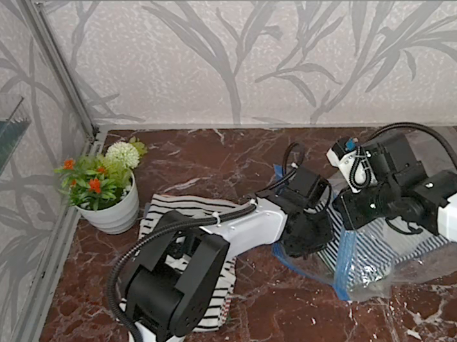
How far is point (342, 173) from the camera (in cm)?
79.0
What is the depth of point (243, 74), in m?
1.15
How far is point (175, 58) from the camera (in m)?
1.11
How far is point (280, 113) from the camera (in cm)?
124.4
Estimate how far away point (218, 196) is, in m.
1.10
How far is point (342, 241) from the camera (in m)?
0.84
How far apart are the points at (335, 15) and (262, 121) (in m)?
0.36
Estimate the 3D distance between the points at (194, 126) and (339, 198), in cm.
62.2
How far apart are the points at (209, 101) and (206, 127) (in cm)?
7.2
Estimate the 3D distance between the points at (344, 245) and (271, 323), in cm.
21.8
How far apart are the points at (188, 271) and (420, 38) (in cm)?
78.6
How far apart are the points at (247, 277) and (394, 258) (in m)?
0.30
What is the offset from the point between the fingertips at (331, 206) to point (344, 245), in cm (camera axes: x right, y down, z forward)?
1.9, 6.7, -3.2
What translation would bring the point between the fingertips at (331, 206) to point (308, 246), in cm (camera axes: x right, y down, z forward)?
-4.3, 7.7, 2.4
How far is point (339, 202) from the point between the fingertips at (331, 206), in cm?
10.6
